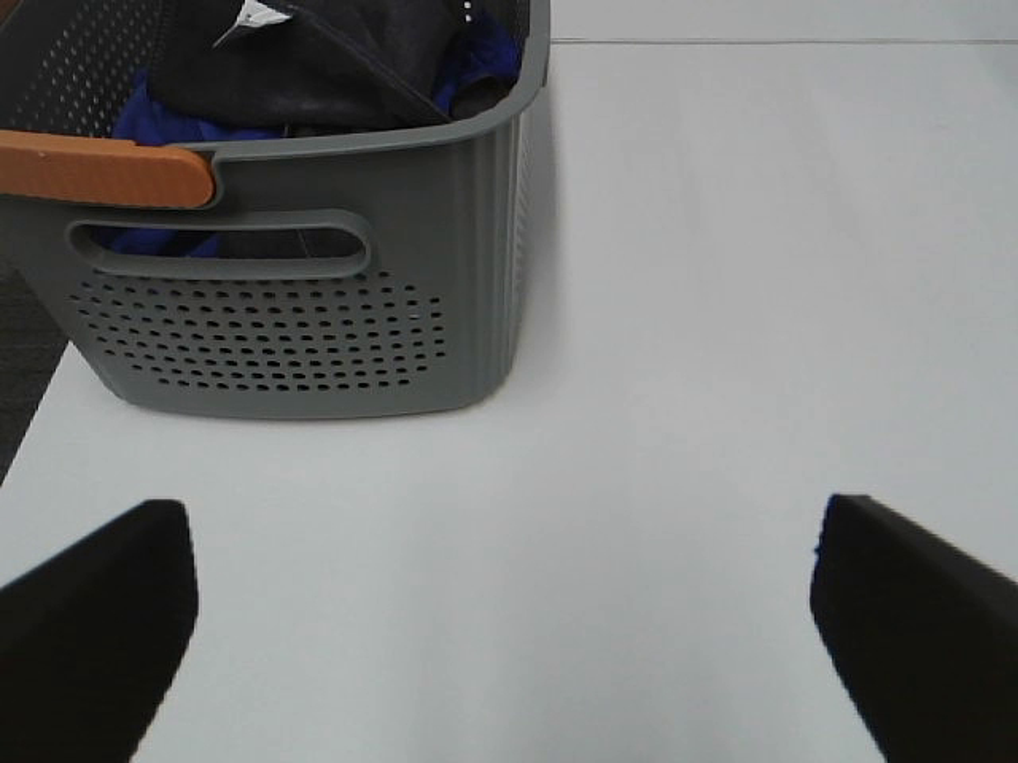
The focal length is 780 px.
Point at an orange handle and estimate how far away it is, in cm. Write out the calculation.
Location: (104, 167)
Endpoints: (103, 204), (109, 139)
Apparent size = sqrt((109 - 103)^2 + (204 - 139)^2) = 65 px
Real size: about 2.5 cm
Distance from the camera = focal length * real size / apparent size = 780 * 2.5 / 65 = 30.0 cm
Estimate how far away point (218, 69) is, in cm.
43.6
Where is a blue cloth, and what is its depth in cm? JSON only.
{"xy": [151, 112], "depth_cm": 46.6}
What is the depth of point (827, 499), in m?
0.40
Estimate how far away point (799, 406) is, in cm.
44.2
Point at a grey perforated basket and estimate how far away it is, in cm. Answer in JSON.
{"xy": [304, 334], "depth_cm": 36.9}
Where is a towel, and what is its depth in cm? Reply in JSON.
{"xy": [326, 65], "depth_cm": 43.2}
